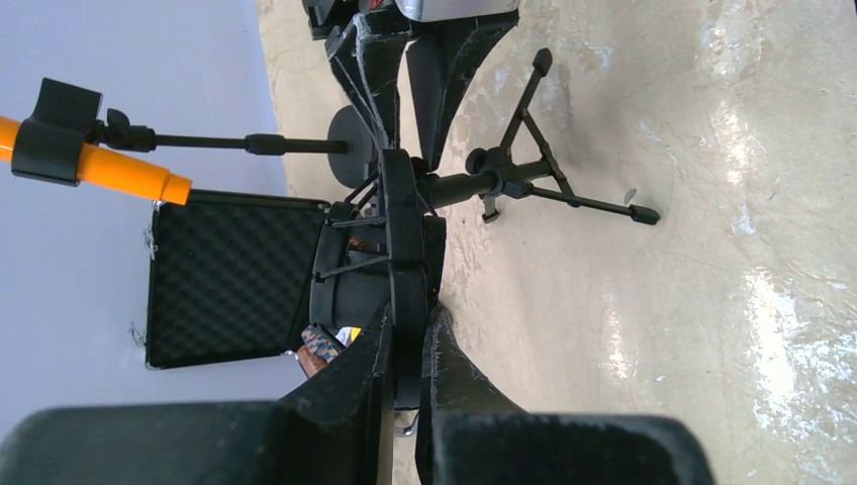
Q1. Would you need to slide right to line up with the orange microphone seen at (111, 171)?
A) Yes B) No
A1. B)

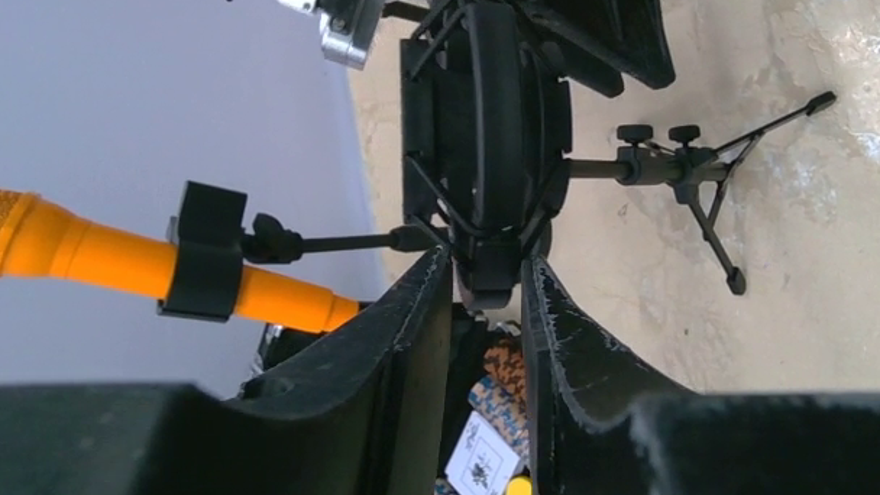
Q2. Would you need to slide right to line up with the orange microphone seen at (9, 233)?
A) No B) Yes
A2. A)

